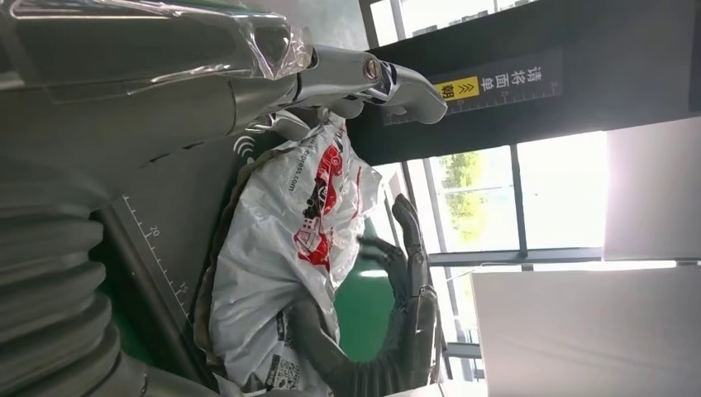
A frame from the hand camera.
- the spot at pixel (109, 239) depth (from camera): 21.9 centimeters
